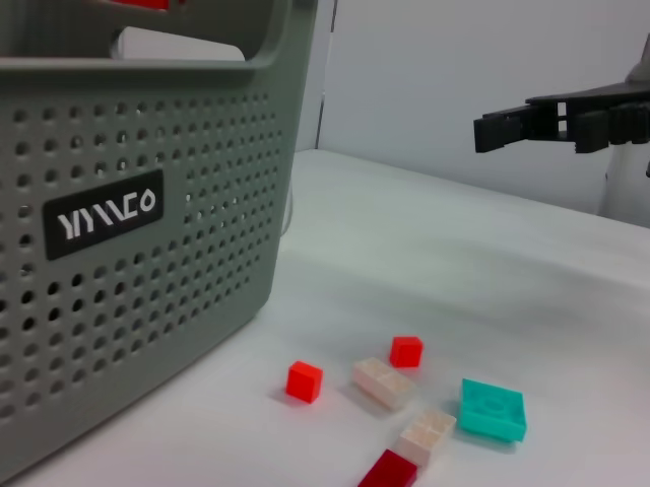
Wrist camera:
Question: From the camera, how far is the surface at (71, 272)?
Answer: Approx. 22.4cm.

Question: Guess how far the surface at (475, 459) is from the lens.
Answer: Approx. 29.2cm.

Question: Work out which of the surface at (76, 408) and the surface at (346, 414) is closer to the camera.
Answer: The surface at (76, 408).

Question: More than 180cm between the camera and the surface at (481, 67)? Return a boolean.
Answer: False

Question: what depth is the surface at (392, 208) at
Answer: Approx. 67.1cm.

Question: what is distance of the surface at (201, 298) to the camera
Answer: Approx. 30.7cm.

